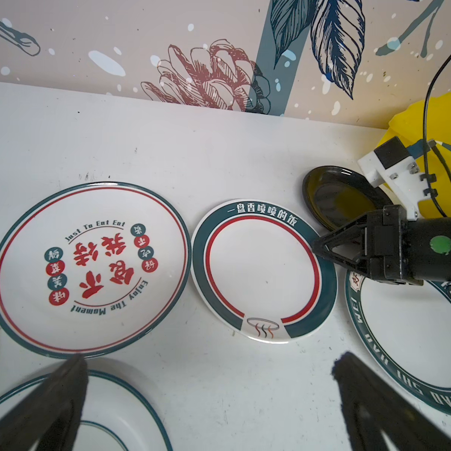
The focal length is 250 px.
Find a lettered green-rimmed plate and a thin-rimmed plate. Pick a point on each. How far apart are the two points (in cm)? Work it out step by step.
Lettered green-rimmed plate: pixel (436, 346), depth ≈ 29.2 cm
Thin-rimmed plate: pixel (90, 267), depth ≈ 28.4 cm
Gap across the image ≈ 40.5 cm
Depth gap = 29.2 - 28.4 = 0.8 cm
Total distance = √(gap across the image² + depth gap²) = √(40.5² + 0.8²) = 40.5 cm
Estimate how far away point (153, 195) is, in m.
0.334
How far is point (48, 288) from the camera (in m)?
0.262
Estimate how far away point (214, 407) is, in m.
0.229
